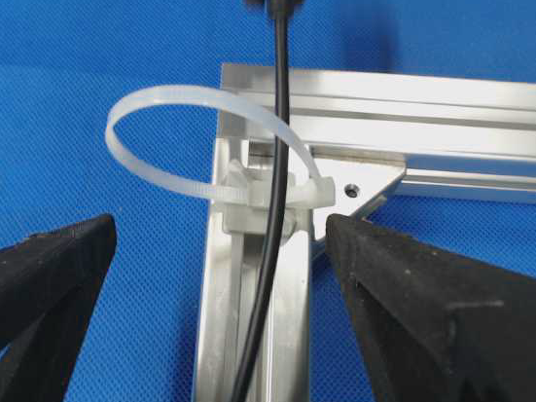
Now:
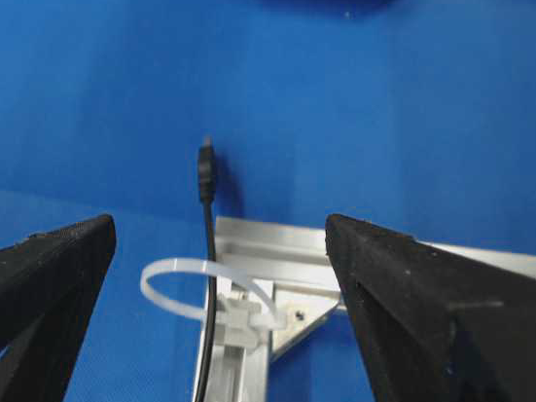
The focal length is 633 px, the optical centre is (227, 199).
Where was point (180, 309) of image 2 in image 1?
[173, 182]
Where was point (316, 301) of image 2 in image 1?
[373, 170]
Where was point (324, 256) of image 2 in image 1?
[382, 106]
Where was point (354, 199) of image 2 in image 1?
[412, 43]
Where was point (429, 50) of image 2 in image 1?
out of view
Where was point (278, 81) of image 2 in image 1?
out of view
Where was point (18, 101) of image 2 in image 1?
out of view
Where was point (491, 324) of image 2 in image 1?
on the gripper
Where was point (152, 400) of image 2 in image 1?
[145, 321]
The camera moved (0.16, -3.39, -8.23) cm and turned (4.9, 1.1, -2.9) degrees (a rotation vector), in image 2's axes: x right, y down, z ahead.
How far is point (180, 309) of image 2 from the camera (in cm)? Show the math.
Match in image 1: (173, 182)
Lens distortion: small
Without the rotation = (173, 182) rotated by (-4.9, -1.1, 2.9) degrees = (160, 233)
Disparity in y = 233 - 309 = -76 px
Pixels from centre = 233 - 199 = 34 px
Depth = (focal length * move down - pixels from centre * move ahead) / disparity = (633 * (-3.39) - 34 * (-8.23)) / (-76) = (-2145.87 - (-279.82)) / (-76) = -1866.05 / (-76) = 24.6 cm
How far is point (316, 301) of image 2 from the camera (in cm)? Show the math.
Match in image 1: (373, 170)
Lens distortion: small
Without the rotation = (373, 170) rotated by (-4.9, -1.1, 2.9) degrees = (360, 231)
Disparity in y = 231 - 301 = -70 px
Pixels from centre = 231 - 199 = 32 px
Depth = (focal length * move down - pixels from centre * move ahead) / disparity = (633 * (-3.39) - 32 * (-8.23)) / (-70) = (-2145.87 - (-263.36)) / (-70) = -1882.51 / (-70) = 26.9 cm
